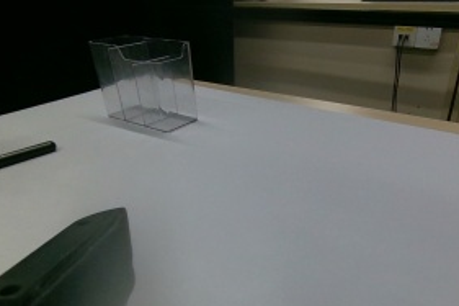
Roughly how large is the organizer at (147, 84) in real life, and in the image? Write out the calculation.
Real size ≈ 12.5 cm
Edges: (139, 38), (149, 128)
Size in pixels = √((149 - 139)² + (128 - 38)²) = 91 px
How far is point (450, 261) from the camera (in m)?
0.239
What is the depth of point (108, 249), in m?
0.078
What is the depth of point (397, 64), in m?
1.411
